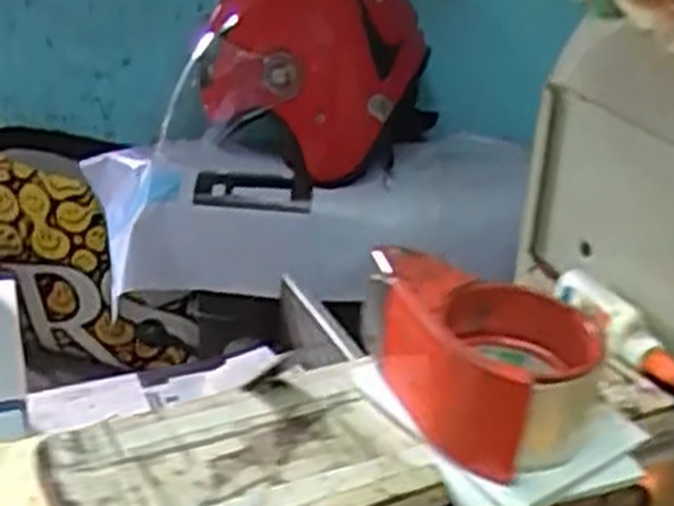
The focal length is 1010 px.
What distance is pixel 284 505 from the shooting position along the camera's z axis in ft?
1.52

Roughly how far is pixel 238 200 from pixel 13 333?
1.108 ft

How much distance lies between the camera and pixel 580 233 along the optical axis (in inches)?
26.03

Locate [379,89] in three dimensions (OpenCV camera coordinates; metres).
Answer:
(0.047, -0.181, 1.109)

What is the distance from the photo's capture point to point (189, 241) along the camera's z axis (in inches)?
45.68

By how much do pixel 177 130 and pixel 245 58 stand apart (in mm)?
249

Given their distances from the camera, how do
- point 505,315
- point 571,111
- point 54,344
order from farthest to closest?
1. point 54,344
2. point 571,111
3. point 505,315

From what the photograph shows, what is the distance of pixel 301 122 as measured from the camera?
3.632 feet

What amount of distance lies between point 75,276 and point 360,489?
1.00 m

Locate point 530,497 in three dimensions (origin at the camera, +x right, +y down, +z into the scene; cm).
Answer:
(8.9, 11.2, 47.1)

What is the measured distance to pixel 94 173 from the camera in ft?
4.29

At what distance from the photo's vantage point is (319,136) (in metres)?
1.09

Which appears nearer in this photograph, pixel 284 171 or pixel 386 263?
pixel 386 263

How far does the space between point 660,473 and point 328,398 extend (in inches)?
7.49

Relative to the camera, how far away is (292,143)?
114.2cm

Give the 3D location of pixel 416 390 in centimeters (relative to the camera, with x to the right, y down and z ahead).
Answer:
(4.2, 7.3, 54.2)

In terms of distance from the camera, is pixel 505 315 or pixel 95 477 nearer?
pixel 95 477

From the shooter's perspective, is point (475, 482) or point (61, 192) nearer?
point (475, 482)

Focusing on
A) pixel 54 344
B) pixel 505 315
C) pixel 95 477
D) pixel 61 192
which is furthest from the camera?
pixel 54 344

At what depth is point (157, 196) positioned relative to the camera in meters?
1.17

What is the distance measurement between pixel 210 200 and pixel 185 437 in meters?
0.67

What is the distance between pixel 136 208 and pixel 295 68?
0.27m

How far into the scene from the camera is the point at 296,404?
52.3 centimetres
